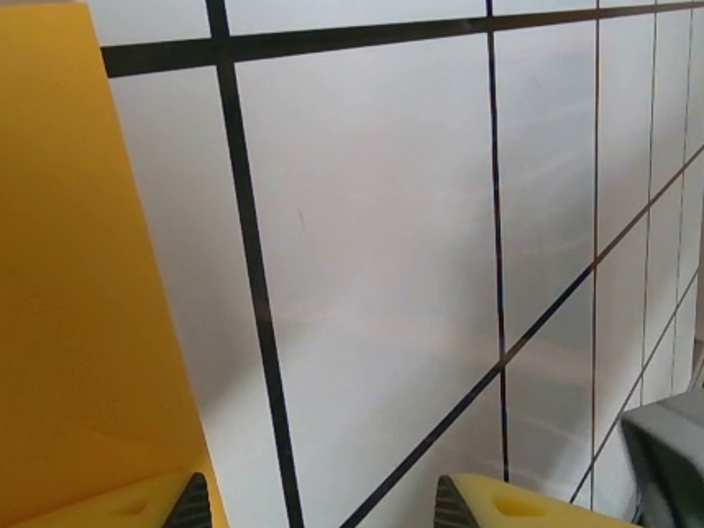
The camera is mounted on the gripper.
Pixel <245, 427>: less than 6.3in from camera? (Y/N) Y
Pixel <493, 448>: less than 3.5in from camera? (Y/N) N
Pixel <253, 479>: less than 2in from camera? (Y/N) N
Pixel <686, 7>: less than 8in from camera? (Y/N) N
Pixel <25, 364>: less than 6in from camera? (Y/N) Y
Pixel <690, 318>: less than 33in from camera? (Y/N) Y
